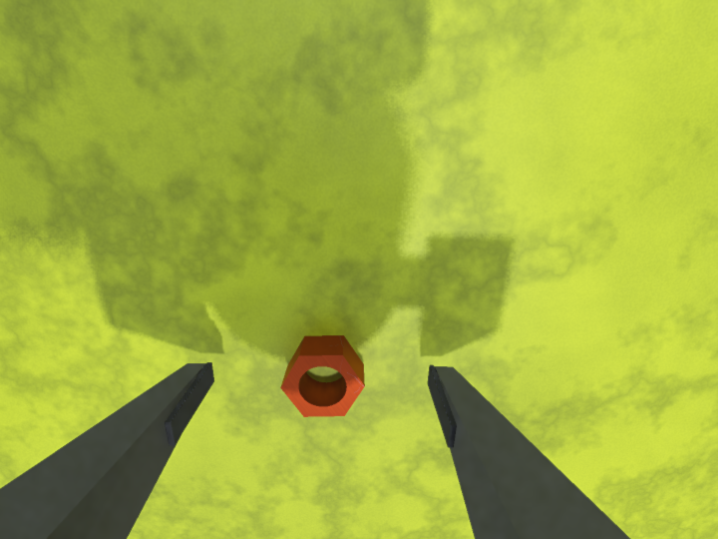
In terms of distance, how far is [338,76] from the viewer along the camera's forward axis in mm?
98

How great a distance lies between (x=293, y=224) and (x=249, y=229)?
15mm

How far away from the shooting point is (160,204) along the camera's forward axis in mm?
110

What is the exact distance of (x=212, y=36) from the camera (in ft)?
0.31

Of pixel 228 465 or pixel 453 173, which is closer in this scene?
pixel 453 173

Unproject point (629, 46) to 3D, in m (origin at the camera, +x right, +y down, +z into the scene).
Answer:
(0.079, -0.065, 0.097)

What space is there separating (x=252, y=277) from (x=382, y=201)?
5.3cm

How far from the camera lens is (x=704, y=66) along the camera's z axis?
0.10 m

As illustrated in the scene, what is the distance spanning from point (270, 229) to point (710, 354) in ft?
0.57

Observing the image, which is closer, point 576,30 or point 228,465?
point 576,30

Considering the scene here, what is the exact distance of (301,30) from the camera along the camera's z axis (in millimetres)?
95

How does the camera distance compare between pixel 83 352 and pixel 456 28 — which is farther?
pixel 83 352

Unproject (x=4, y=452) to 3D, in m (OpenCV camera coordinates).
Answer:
(-0.151, 0.078, 0.142)

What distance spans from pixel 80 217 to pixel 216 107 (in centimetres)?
5.9

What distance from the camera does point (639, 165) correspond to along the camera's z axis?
10.8 centimetres

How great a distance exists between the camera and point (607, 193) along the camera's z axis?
0.363ft

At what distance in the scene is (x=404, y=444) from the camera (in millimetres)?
144

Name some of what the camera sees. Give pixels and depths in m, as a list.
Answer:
- nut [319,392]: 0.127 m
